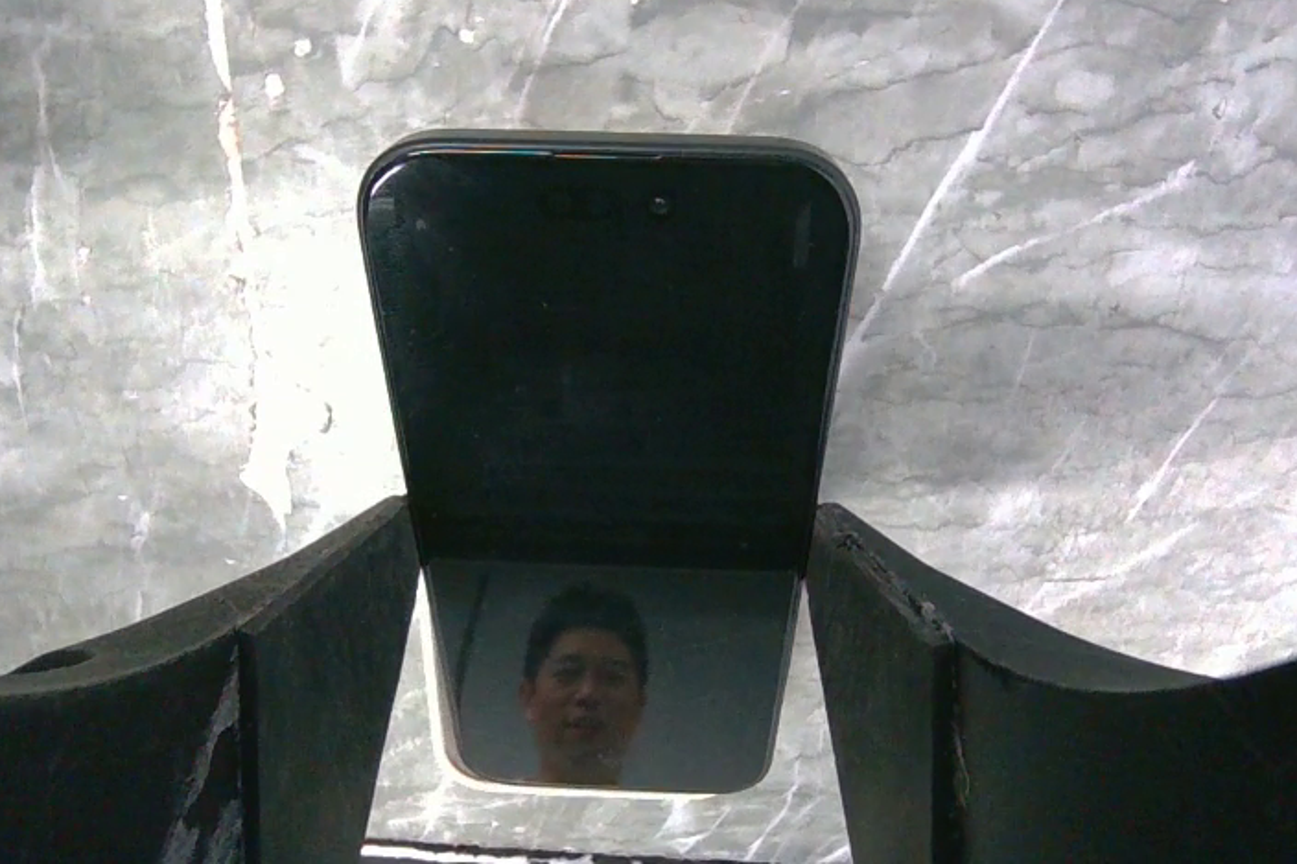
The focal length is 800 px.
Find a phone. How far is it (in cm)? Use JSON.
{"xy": [608, 347], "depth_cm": 12.3}
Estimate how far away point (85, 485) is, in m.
0.17
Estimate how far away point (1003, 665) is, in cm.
7.2
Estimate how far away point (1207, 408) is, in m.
0.17
